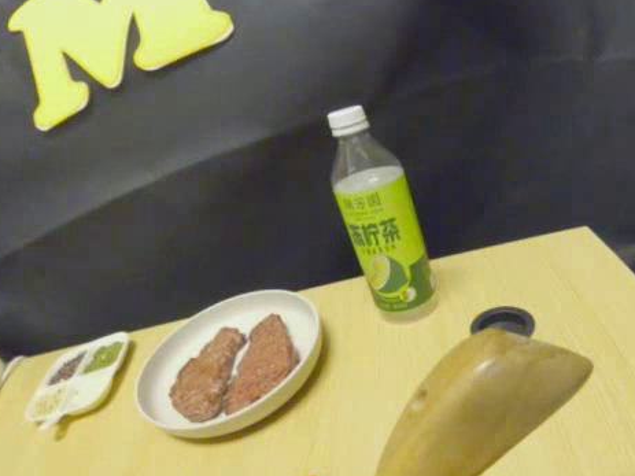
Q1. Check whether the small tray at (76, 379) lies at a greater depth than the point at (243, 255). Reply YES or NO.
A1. NO.

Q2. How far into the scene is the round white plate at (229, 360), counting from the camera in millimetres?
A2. 414 millimetres.

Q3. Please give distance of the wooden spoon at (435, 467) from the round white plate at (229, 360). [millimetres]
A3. 360 millimetres.

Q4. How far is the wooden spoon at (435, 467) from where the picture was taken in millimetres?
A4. 81 millimetres.

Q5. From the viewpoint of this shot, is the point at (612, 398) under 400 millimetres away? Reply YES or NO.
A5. YES.

